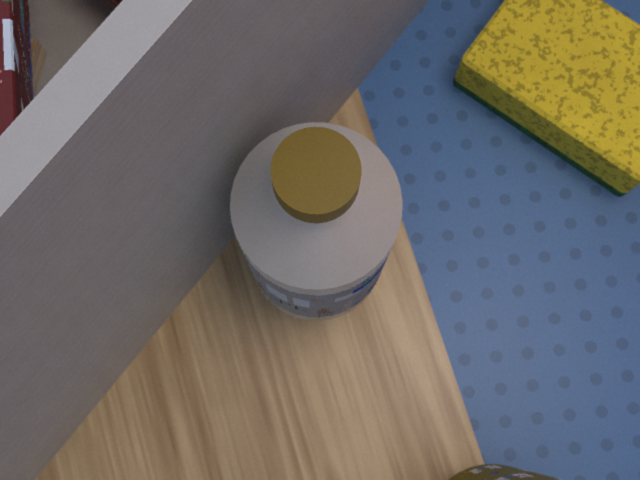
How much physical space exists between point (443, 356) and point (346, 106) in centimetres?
13.7

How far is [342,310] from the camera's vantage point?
39.2 centimetres

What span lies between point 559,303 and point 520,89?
0.107 meters

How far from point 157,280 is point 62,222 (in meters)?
0.123

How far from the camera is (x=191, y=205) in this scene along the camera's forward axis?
1.063 feet

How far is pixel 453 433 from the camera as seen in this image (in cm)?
40.3

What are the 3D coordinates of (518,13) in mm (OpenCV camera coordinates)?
(98, -111, 413)

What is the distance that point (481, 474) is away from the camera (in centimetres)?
35.7

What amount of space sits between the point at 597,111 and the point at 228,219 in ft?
0.602

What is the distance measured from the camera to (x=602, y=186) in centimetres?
42.7

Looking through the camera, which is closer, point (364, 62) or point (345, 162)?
point (345, 162)

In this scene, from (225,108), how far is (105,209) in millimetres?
58

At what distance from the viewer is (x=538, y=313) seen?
1.362 ft

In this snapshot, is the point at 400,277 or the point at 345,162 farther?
the point at 400,277

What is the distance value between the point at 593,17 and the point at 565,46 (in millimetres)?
21

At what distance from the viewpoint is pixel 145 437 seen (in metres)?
0.402

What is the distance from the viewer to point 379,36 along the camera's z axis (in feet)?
1.334

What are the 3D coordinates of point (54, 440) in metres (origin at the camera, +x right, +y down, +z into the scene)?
(-0.120, 0.091, 0.380)

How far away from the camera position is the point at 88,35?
1.450 ft

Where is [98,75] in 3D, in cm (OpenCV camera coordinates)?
(-5.4, -4.0, 20.6)
